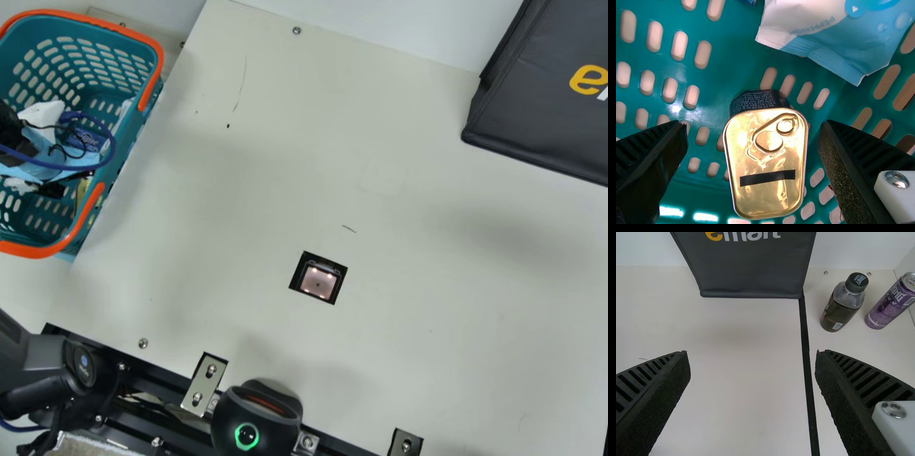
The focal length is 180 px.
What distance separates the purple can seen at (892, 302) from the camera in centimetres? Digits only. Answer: 40.7
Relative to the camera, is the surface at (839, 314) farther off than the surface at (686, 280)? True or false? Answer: false
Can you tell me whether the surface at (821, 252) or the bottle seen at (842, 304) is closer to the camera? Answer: bottle seen at (842, 304)
